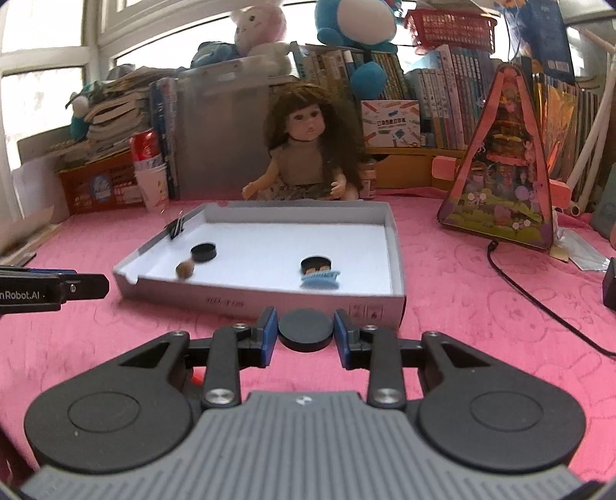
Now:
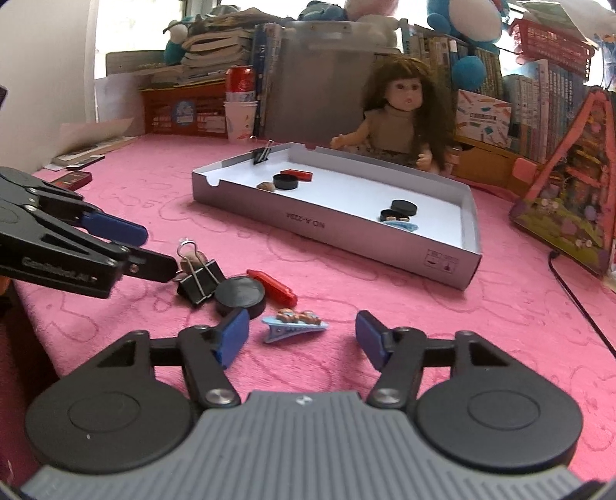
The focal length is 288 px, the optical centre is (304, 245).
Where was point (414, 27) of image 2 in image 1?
[306, 47]
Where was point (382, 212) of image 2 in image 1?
[302, 263]
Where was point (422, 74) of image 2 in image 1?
[319, 98]
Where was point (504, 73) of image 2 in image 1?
[406, 69]
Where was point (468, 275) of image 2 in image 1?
[397, 316]
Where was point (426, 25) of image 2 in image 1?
[317, 42]
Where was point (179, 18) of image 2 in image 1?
[79, 88]
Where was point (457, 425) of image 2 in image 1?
on the gripper
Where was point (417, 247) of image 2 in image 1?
[338, 304]
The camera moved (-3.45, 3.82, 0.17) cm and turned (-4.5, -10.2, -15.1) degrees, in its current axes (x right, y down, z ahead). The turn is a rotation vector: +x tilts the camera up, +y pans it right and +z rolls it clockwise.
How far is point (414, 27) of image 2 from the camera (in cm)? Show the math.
Same point in image 1: (306, 47)
Lens distortion: too large to triangulate
Depth by eye ≈ 46.2 cm
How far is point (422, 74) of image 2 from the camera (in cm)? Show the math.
Same point in image 1: (319, 98)
Lens distortion: too large to triangulate
Depth by eye ≈ 39.0 cm
